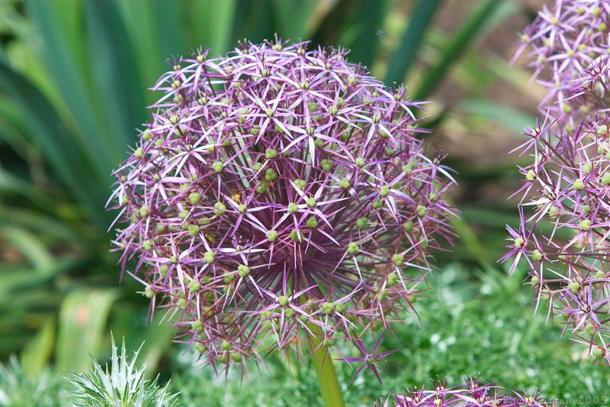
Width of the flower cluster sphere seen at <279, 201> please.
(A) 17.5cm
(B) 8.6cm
(A) 17.5cm
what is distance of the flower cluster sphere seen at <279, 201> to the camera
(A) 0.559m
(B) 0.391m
(A) 0.559m
